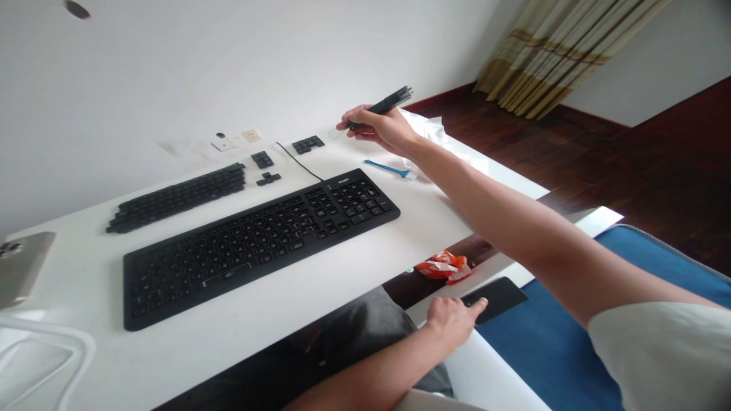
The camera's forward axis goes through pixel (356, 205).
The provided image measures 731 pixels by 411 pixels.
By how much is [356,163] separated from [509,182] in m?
0.290

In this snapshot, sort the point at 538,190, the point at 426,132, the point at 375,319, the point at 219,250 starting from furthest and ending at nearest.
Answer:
the point at 426,132 > the point at 375,319 > the point at 538,190 > the point at 219,250

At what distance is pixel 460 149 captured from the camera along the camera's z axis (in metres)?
0.362

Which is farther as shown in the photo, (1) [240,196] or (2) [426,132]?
(2) [426,132]

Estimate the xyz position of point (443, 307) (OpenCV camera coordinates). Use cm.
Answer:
(18.0, 27.9, 36.4)

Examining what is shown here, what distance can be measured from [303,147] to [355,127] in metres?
0.145

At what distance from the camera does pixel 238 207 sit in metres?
0.315

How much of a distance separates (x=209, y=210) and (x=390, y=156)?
37.3cm

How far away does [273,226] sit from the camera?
0.290 m

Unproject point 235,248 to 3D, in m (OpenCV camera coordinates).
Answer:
(-0.189, 0.091, 0.276)

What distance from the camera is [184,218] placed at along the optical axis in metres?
0.317

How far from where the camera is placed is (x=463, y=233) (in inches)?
10.77

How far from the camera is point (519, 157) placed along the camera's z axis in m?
1.244

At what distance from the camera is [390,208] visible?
291 mm

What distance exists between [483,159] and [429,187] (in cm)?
13.9

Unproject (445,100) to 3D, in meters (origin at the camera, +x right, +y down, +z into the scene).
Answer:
(0.899, -1.378, 1.762)

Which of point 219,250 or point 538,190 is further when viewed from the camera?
point 538,190

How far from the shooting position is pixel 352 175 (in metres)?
0.329

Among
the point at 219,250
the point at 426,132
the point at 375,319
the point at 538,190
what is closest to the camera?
the point at 219,250

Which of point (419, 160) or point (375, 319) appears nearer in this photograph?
point (419, 160)

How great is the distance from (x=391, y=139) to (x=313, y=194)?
176 mm

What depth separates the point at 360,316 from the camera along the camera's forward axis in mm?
360

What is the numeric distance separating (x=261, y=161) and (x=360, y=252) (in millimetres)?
328
